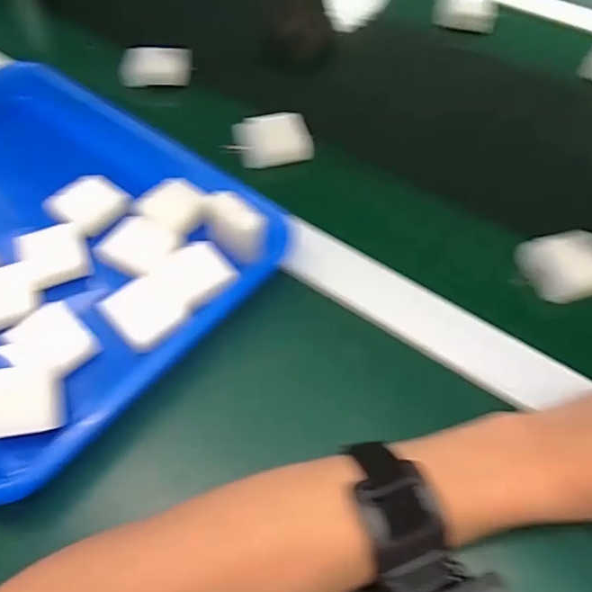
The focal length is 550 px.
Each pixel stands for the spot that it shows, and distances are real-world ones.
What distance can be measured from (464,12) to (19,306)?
1.691 feet

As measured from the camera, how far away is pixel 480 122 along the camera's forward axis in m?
0.598

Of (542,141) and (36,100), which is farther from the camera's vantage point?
(542,141)

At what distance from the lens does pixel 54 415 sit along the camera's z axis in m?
0.303

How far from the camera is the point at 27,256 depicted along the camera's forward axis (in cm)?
35.9

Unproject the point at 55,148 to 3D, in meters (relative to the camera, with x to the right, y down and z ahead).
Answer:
(-0.217, -0.132, 0.484)

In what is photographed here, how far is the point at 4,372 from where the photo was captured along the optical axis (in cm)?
29.8

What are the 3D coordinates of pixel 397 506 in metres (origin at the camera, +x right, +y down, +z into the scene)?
(0.043, 0.090, 0.238)

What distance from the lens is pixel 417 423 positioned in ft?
1.120

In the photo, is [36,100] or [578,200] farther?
[578,200]

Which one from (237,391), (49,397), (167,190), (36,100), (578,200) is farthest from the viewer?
(578,200)

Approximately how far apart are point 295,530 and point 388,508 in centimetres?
4.3

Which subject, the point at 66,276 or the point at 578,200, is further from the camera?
the point at 578,200

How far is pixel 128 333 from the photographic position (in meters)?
0.331

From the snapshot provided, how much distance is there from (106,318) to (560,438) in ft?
0.844

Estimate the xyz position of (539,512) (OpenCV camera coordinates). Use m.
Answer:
(0.110, 0.098, 0.256)

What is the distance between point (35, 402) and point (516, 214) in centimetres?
50.3

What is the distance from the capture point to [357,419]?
347mm

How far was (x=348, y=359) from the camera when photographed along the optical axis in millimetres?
351

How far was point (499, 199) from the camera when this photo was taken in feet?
1.977

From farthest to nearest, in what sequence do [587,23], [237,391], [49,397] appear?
[587,23] > [237,391] > [49,397]

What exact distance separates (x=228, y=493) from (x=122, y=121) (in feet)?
0.996

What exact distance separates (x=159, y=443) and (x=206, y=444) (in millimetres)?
29
